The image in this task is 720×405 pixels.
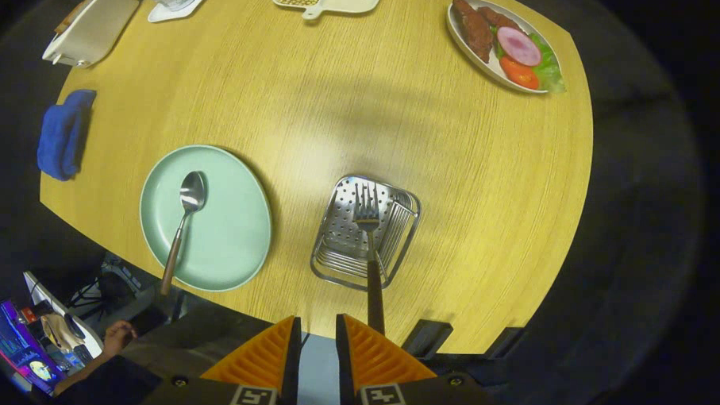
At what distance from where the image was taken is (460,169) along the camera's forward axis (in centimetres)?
31.1

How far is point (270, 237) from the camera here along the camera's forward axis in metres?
0.29

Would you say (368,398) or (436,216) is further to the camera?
(436,216)

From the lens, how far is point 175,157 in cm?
27.4

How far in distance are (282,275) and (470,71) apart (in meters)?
0.41

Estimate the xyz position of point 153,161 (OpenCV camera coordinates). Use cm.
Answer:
(-30.3, -7.7, 29.5)

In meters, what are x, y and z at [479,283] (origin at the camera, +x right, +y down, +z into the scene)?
(0.176, 0.127, 0.329)

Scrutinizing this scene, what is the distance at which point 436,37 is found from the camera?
0.952ft

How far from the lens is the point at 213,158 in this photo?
28.8 centimetres

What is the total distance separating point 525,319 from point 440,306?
191mm

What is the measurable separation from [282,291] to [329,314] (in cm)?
7.5

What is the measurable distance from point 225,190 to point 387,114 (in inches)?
9.04

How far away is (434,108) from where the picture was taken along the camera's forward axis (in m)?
0.30

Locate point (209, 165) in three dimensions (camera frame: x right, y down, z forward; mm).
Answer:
(-191, -58, 292)

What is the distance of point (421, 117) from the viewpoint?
0.30m

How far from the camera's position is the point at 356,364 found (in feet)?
0.28

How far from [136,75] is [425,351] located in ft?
2.36

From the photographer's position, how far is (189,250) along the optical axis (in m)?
0.30

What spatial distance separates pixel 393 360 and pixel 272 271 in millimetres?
263

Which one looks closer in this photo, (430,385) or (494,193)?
(430,385)

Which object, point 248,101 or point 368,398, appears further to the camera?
point 248,101
